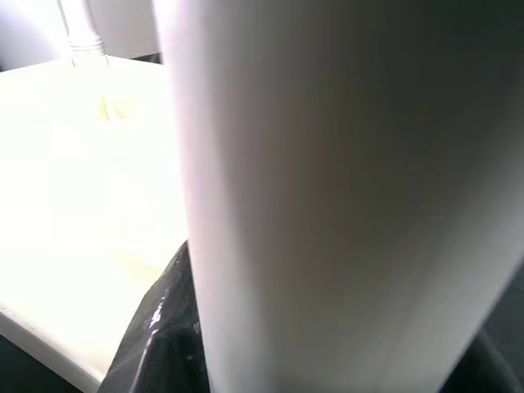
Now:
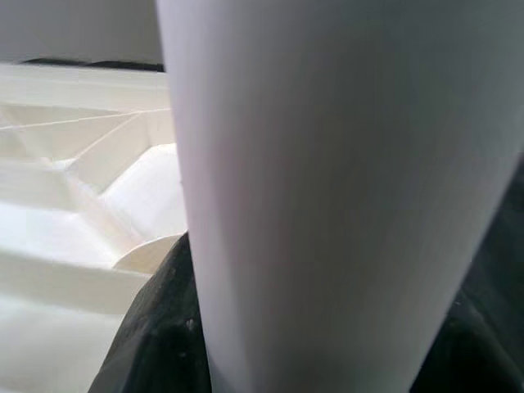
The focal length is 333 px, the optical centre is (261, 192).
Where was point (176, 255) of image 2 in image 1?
on the gripper
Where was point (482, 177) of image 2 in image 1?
out of view
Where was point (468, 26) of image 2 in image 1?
out of view
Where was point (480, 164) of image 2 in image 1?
out of view
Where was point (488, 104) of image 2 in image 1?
out of view
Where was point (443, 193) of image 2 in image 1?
out of view
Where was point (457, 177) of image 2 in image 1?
out of view
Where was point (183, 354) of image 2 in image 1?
on the gripper
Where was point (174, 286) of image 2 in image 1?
on the gripper
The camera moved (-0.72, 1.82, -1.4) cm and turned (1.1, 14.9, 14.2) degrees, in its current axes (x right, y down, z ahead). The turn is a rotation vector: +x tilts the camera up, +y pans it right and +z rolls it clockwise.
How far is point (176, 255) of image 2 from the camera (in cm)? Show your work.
In image 1: it moves with the camera, so can't triangulate
Estimated depth ≈ 6.7 cm
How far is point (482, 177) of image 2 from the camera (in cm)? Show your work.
In image 1: out of view, so can't triangulate
Estimated depth ≈ 4.9 cm
